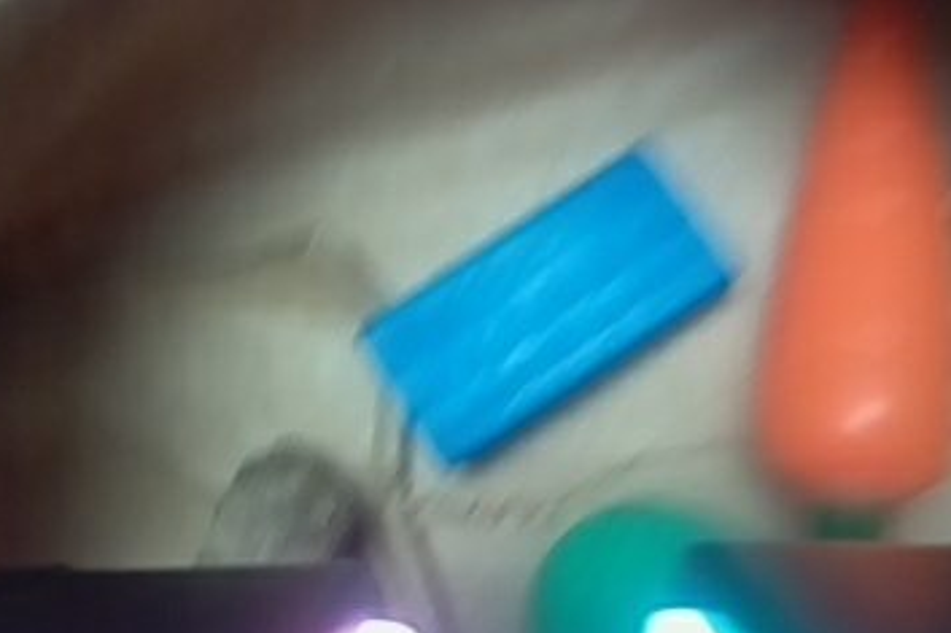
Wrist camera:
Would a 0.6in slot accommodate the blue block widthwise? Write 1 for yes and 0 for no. 0
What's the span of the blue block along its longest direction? 2.4in
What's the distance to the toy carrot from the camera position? 5.4in
